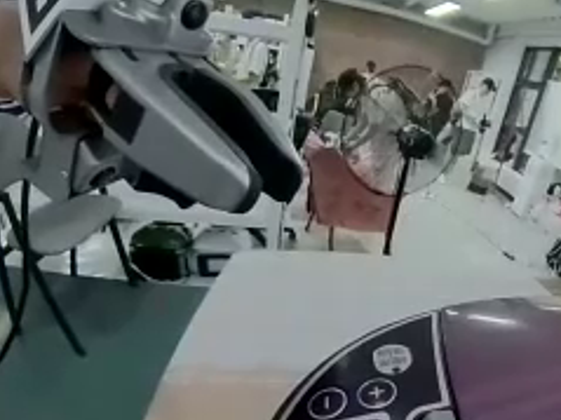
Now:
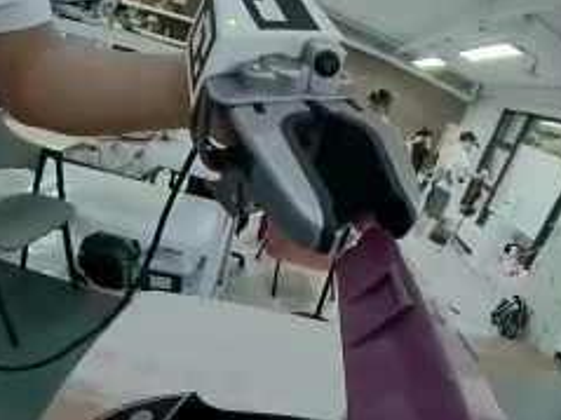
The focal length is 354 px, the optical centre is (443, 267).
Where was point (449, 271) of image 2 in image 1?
[495, 219]
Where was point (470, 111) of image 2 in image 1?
[490, 54]
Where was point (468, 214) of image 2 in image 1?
[504, 160]
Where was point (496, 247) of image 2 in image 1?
[539, 189]
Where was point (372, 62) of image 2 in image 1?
[380, 19]
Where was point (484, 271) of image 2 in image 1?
[532, 214]
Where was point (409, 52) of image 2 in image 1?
[419, 3]
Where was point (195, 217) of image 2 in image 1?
hidden
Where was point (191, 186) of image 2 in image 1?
hidden
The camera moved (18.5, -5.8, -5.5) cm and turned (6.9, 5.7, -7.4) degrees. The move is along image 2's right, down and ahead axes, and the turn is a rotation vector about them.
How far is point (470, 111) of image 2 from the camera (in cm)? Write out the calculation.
In image 1: (490, 54)
Lens distortion: too large to triangulate
Depth by eye ≈ 595.8 cm
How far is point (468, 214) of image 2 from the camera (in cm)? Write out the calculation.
In image 1: (504, 160)
Lens distortion: small
Corrected for the turn = (504, 160) rotated by (-6.9, -5.7, 7.4) degrees = (477, 212)
Shift in x = 477 - 468 = 9 px, too small to triangulate
Depth by eye ≈ 549.7 cm
